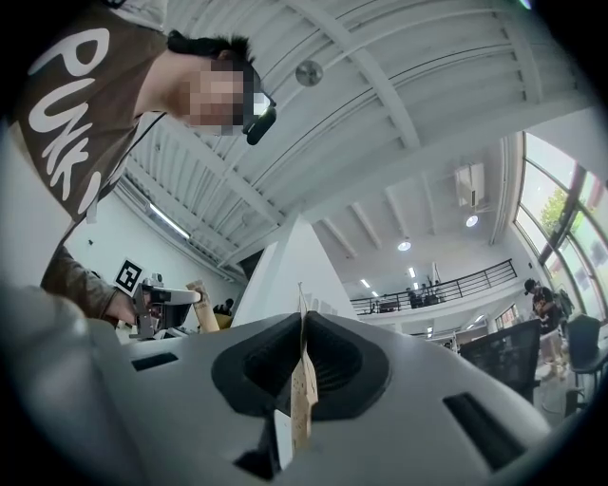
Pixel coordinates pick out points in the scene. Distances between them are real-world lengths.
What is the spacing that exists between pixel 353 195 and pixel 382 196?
4374mm

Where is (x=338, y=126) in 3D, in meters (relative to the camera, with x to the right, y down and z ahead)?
(0.333, -1.140, 1.174)

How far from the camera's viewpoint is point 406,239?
5.823 m

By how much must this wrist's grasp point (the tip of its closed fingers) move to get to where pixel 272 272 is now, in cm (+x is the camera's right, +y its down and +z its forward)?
(-29.4, 22.9, 118.7)

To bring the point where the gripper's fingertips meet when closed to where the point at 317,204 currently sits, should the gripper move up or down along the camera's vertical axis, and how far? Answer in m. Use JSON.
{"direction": "up", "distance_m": 0.497}

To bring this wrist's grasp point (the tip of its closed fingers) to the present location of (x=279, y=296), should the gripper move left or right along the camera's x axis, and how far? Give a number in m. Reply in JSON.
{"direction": "left", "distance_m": 0.207}

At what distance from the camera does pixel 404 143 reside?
1.110 meters

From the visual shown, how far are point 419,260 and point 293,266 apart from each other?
6975 millimetres

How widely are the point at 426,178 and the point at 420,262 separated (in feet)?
12.528

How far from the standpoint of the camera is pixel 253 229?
2629 millimetres

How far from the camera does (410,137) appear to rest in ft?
3.102

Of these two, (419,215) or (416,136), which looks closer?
(416,136)

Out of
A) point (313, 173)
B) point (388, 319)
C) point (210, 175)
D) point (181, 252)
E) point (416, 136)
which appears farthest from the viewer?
point (388, 319)

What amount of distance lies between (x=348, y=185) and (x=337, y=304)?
277.2 cm

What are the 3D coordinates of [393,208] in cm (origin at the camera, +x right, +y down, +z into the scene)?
(346.6, -133.0, 502.2)

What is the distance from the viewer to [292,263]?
4.670 feet

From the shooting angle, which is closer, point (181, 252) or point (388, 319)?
point (181, 252)

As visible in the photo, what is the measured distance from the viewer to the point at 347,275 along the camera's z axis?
26.242 ft

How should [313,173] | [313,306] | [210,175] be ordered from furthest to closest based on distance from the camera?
[313,306] > [210,175] > [313,173]

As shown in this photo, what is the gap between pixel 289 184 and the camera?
5.905 feet

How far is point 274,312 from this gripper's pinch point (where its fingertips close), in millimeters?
1130

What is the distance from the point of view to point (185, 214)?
2633 millimetres

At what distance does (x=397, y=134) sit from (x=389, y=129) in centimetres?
9.2

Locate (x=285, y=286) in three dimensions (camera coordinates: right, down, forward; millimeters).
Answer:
(-175, 397, 1264)

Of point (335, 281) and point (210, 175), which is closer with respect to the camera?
point (210, 175)

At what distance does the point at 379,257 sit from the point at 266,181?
7.156 metres

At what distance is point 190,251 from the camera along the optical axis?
11.511ft
